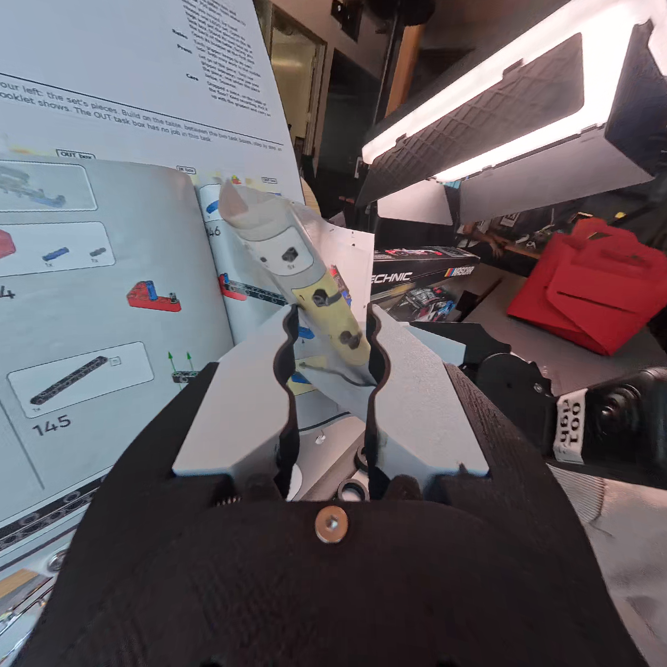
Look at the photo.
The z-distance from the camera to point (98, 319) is 15.1 cm.
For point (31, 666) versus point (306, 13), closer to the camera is point (31, 666).
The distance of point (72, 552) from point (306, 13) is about 500.8 cm.
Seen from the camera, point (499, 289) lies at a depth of 123.3 cm.
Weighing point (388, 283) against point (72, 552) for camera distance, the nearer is point (72, 552).
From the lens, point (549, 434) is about 17.5 cm away.
